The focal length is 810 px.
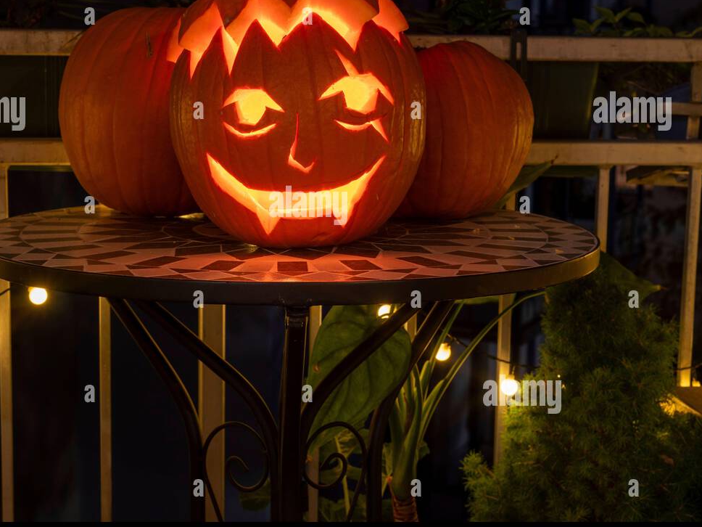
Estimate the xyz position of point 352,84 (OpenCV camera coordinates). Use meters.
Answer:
(0.00, -0.22, 0.97)

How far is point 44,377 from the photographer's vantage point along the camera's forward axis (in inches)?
178

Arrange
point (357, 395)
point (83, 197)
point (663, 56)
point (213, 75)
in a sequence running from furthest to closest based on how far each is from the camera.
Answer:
point (83, 197)
point (663, 56)
point (357, 395)
point (213, 75)

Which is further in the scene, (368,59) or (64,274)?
(368,59)

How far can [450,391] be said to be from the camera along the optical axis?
158 inches

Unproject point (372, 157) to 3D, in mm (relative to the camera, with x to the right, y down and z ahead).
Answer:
(26, -128, 971)

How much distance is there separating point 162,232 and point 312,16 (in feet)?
1.18

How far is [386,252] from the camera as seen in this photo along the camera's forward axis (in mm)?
973

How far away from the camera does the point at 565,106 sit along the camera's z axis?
155 cm

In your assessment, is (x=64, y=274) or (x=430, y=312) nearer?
(x=64, y=274)

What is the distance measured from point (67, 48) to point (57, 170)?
236 mm

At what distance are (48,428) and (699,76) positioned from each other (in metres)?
3.94

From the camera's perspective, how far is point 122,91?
1.12 metres

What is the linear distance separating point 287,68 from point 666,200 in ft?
11.8

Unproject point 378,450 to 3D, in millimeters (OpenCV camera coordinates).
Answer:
(41, 279, 1219)

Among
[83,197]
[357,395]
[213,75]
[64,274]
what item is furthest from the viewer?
[83,197]

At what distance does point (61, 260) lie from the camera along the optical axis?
2.86 feet

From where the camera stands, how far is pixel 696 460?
140 centimetres

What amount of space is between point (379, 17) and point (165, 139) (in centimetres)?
35

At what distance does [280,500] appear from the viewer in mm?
1042

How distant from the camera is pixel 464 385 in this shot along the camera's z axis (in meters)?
4.21

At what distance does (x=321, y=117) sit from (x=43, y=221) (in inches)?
21.0

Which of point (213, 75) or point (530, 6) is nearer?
point (213, 75)
